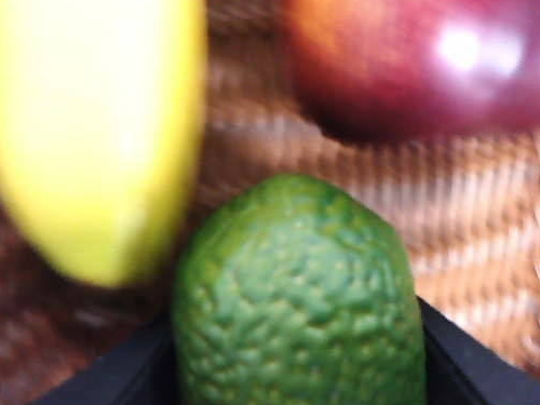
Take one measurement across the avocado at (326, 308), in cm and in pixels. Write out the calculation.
Actual size ≈ 4.4 cm
Endpoints: (172, 308), (418, 308)
Size in pixels = 418 - 172 = 246 px
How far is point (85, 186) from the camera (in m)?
0.088
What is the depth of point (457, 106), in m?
0.089
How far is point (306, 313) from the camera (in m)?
0.076
